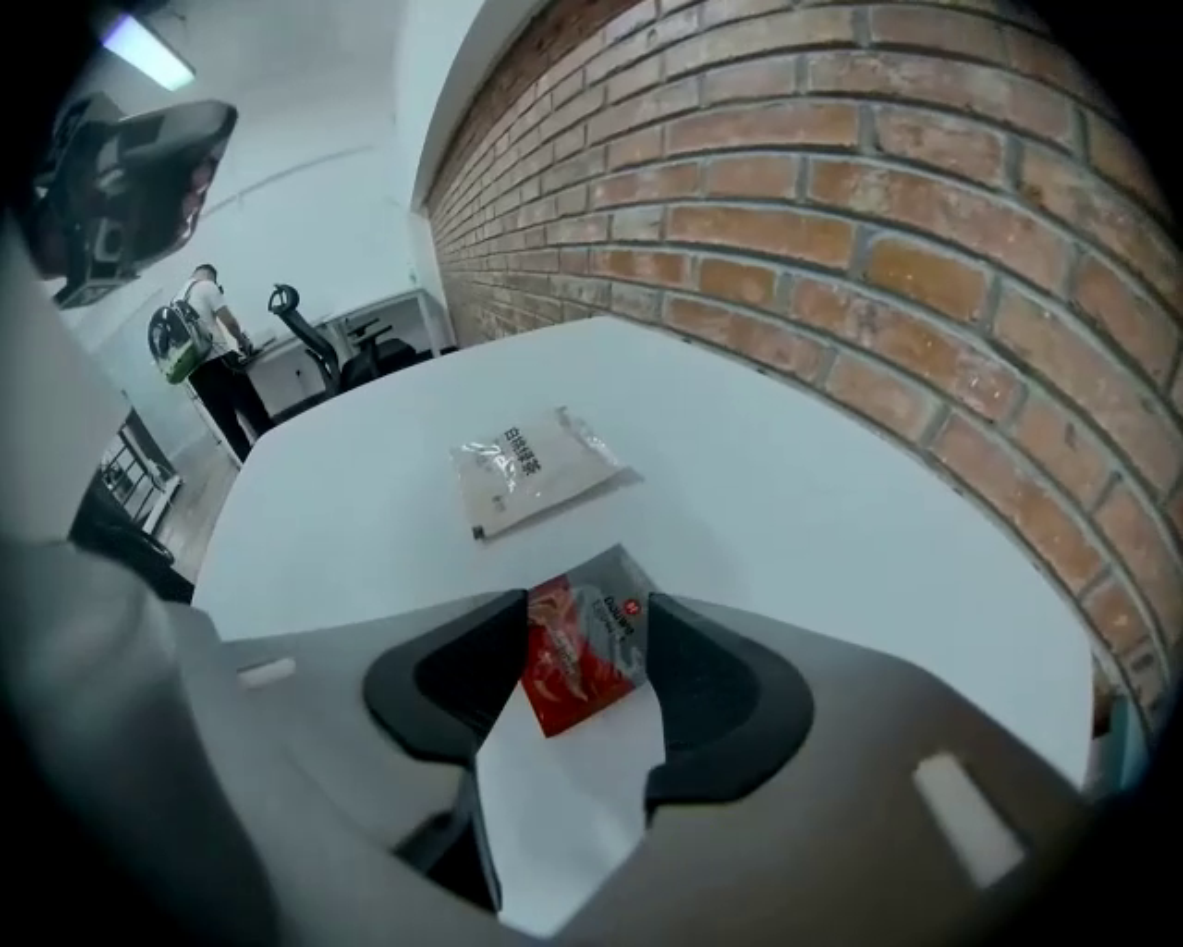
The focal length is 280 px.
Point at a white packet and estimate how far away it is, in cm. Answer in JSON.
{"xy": [514, 474], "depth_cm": 17.2}
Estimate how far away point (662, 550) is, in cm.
13.8
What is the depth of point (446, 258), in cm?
148.4
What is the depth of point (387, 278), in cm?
173.6
